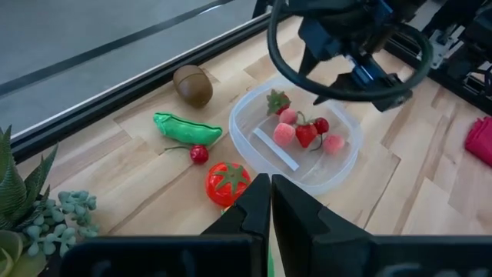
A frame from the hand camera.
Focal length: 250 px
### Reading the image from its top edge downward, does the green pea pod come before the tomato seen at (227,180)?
yes

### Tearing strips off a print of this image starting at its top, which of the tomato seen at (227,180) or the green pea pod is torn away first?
the green pea pod

